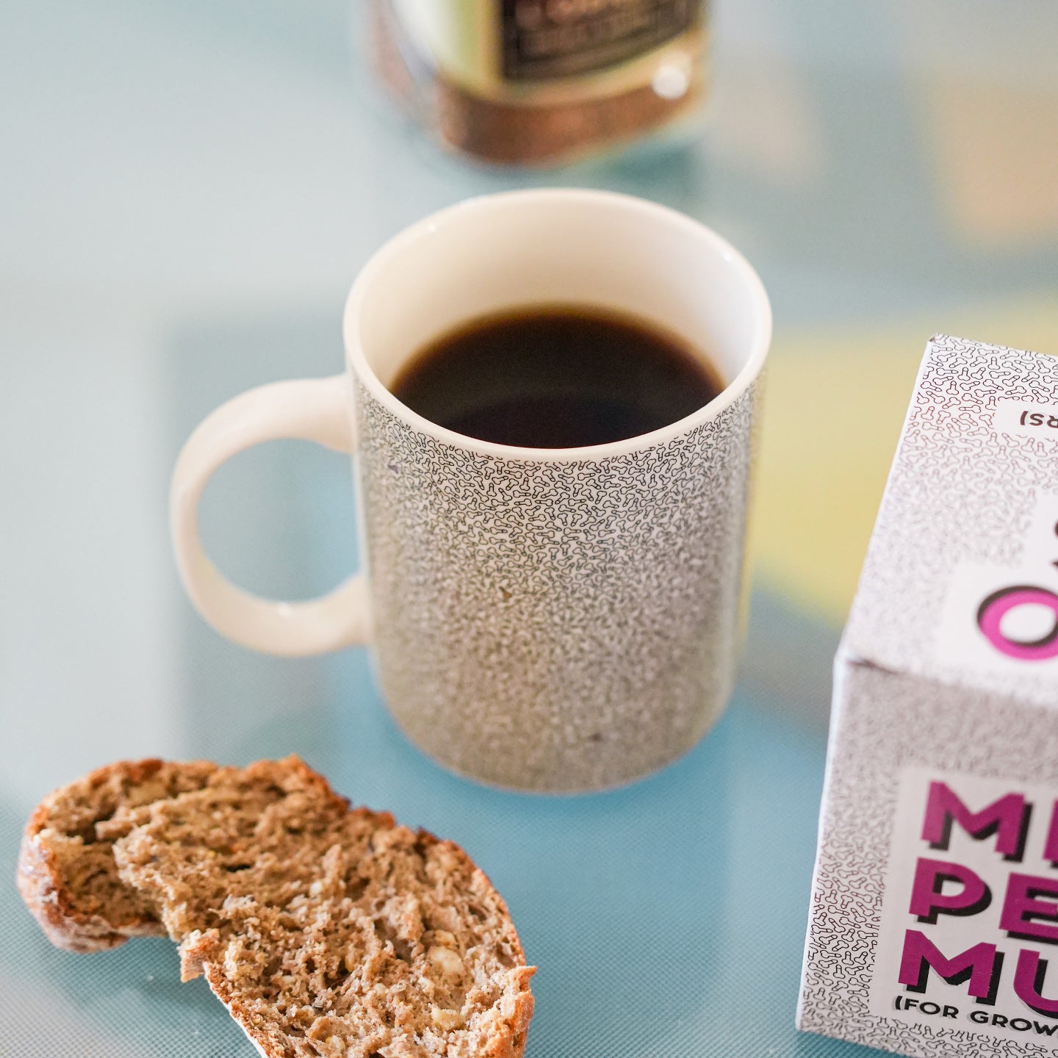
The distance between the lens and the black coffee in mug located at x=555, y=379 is 47.1 centimetres.
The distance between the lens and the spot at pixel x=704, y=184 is 62.3 centimetres.
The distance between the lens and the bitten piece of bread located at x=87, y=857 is 43.5 centimetres.
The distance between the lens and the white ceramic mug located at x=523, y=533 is 41.2 centimetres.
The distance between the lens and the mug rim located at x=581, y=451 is 39.9 centimetres.
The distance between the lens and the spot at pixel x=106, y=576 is 51.9 centimetres.
